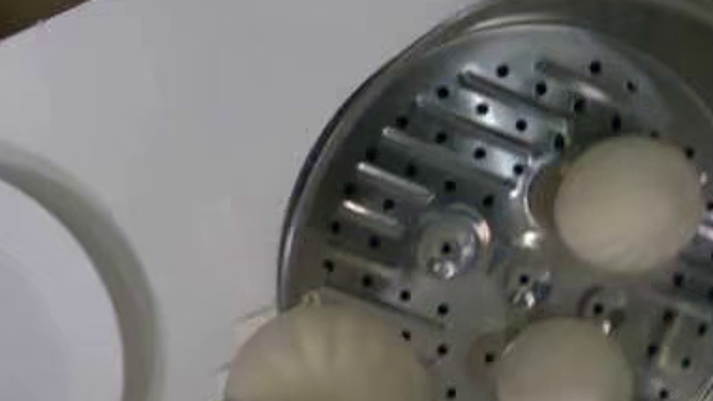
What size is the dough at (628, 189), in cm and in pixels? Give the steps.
Real span ≈ 7.3 cm
Endpoints: (628, 137), (628, 272)
Span in the image = 272 - 137 = 135 px
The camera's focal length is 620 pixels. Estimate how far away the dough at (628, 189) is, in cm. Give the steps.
Depth = focal length · real span / span in the image = 620 · 7.3 / 135 = 33.5 cm
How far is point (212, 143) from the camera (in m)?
0.49
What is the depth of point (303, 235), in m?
0.35
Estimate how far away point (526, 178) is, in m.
0.36
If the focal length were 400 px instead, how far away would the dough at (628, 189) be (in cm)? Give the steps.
Depth = focal length · real span / span in the image = 400 · 7.3 / 135 = 21.6 cm
